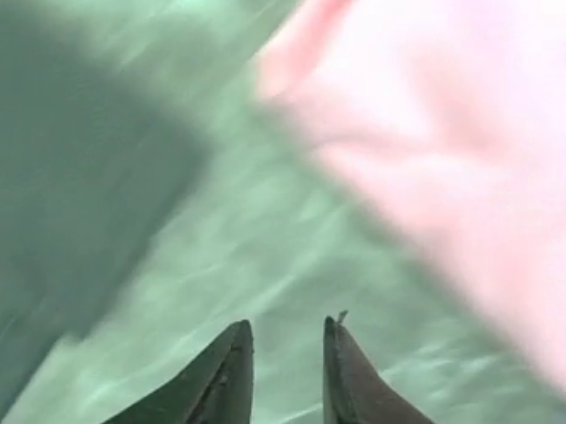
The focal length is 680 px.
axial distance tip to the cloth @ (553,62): 14.3 cm.
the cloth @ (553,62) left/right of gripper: Right.
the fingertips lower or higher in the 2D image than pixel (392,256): Lower.
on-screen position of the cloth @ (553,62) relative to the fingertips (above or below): Above.
